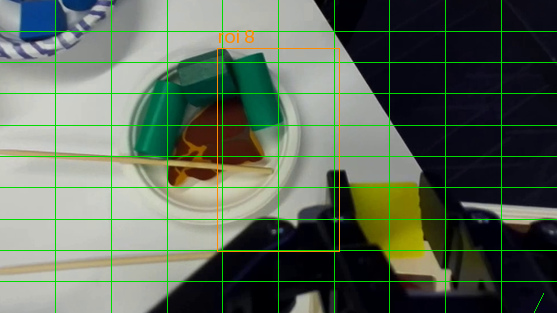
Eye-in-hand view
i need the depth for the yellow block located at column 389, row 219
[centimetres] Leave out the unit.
17.0

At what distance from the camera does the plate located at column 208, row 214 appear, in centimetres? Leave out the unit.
34.8

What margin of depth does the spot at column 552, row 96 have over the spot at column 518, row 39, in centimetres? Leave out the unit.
99.7

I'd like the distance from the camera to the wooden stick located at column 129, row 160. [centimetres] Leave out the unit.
34.7

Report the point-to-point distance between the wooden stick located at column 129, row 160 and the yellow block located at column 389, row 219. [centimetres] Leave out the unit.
24.4

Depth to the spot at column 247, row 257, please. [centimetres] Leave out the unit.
10.7

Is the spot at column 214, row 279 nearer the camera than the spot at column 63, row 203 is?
Yep

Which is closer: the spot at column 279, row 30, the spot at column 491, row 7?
spot at column 491, row 7

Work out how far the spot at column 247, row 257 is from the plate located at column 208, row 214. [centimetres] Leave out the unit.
24.7

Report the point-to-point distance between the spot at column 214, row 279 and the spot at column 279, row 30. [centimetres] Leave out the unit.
32.6

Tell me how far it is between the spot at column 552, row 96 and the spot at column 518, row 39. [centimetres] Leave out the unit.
122.9

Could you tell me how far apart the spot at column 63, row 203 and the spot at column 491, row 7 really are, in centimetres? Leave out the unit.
35.5

